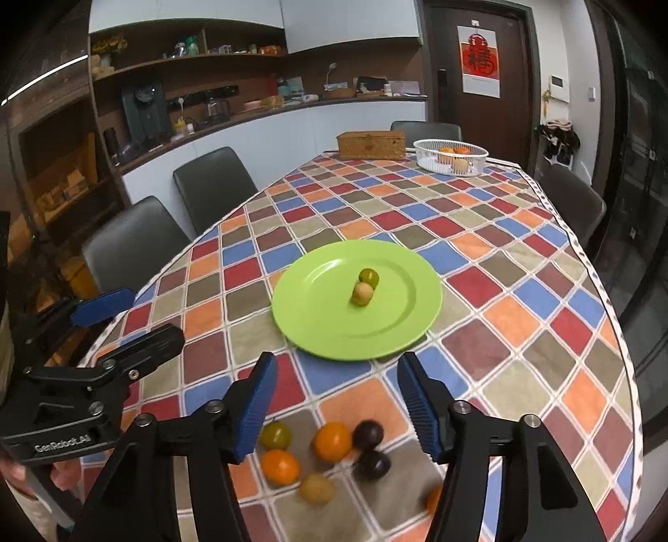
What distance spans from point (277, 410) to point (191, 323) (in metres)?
0.21

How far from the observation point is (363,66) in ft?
4.97

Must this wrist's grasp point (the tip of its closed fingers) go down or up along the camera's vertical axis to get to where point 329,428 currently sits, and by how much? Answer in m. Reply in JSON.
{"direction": "down", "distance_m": 0.083}

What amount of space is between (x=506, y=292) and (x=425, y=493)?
0.28 meters

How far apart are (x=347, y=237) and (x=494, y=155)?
2203 millimetres

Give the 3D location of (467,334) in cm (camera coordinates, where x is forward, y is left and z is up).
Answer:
(27.4, -15.3, -5.6)

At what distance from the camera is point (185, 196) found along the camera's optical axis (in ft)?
2.90

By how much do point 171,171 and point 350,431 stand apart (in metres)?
1.15

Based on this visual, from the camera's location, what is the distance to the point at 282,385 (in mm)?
258

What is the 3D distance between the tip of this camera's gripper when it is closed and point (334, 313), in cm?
19.3

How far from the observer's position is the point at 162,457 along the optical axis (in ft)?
0.18

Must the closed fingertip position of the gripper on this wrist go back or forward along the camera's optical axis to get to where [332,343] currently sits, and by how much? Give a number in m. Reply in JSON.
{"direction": "forward", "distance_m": 0.144}

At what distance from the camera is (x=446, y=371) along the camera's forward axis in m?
0.24

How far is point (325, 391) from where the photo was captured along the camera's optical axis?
24.8 centimetres

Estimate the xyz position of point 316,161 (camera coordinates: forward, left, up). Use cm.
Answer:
(94.7, 8.7, 50.6)

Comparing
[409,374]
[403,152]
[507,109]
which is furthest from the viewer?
[507,109]

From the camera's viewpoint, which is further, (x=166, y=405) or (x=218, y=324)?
(x=218, y=324)

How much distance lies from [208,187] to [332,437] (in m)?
1.11

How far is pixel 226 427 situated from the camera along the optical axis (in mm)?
71

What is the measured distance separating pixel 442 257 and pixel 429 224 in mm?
113

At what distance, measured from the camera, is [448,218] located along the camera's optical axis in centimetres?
48.1

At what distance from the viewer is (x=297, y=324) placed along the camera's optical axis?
30.1 centimetres

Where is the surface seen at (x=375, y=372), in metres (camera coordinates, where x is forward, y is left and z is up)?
(0.257, -0.039, -0.089)

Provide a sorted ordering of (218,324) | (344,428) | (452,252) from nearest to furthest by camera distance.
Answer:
1. (344,428)
2. (218,324)
3. (452,252)

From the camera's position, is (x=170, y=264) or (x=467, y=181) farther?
(x=467, y=181)

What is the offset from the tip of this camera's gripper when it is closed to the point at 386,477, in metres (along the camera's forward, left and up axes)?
(0.045, -0.041, -0.127)

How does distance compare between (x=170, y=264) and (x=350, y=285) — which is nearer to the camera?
(x=350, y=285)
